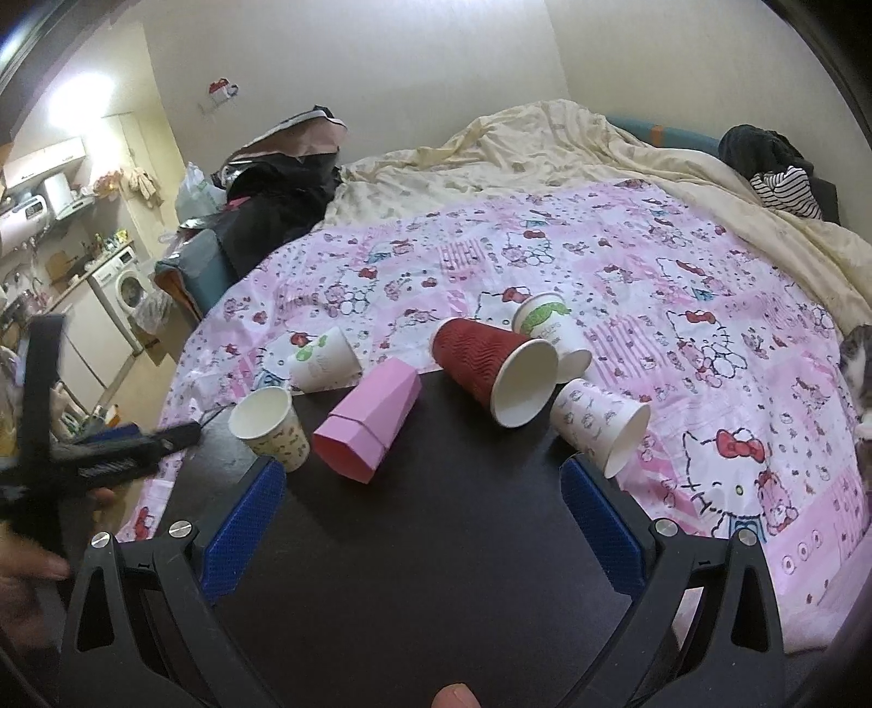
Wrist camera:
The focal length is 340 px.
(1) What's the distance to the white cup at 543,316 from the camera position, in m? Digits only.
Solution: 0.338
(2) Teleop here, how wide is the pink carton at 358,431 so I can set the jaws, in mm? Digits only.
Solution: 58
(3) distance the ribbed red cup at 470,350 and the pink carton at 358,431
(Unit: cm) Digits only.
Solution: 12.7
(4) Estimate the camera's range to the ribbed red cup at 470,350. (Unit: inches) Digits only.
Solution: 12.4
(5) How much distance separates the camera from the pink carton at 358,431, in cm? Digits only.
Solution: 27.4
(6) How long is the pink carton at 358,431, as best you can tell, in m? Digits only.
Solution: 0.130
